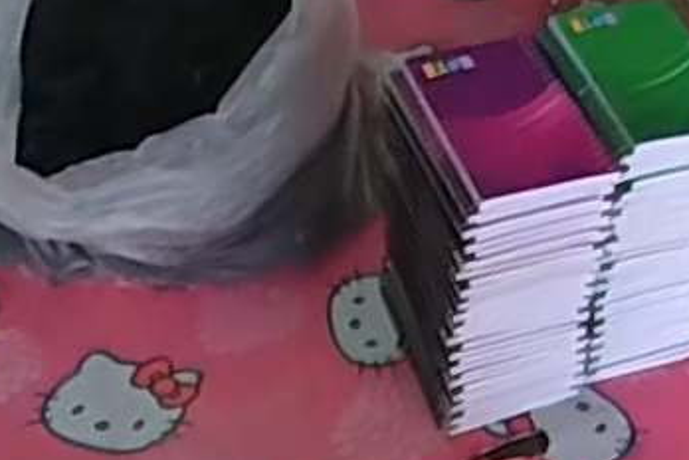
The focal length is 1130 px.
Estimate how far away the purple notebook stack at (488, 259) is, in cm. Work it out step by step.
Edges: (500, 39), (500, 420)
Physical size ~ 22.9 cm
Size in the image = 420 - 39 = 381 px
Distance from the camera = focal length * physical size / size in the image = 1130 * 22.9 / 381 = 67.9 cm
